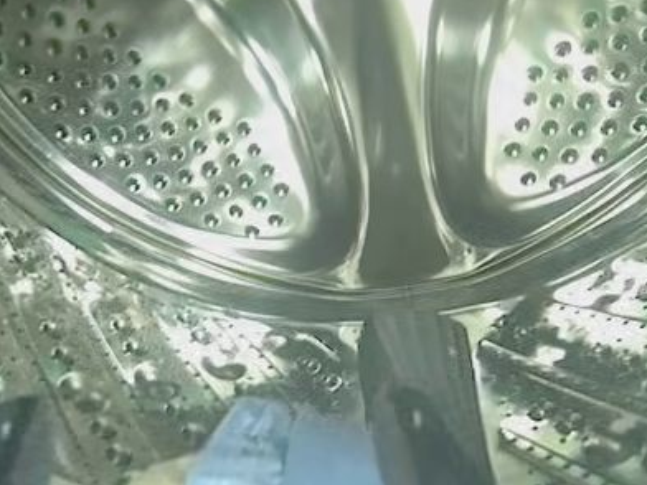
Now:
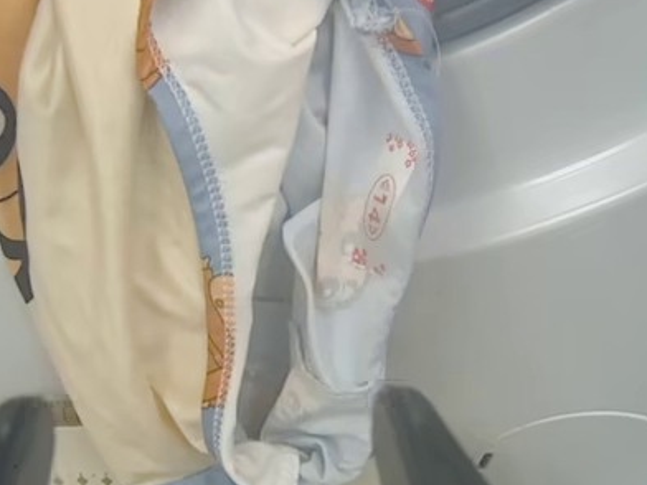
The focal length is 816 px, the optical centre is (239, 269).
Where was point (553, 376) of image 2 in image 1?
out of view
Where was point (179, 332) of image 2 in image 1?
out of view
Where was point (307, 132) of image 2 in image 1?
out of view
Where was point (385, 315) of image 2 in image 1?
out of view
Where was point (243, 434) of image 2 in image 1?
out of view
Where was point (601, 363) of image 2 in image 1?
out of view
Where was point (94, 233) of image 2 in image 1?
out of view
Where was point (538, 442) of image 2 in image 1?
out of view
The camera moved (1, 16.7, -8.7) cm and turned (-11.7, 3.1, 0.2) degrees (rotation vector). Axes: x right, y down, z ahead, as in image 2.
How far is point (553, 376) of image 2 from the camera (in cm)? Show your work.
Same point in image 1: out of view, so can't triangulate
Estimated depth ~ 36.0 cm
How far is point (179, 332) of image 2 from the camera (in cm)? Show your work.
Same point in image 1: out of view, so can't triangulate
Estimated depth ~ 26.9 cm
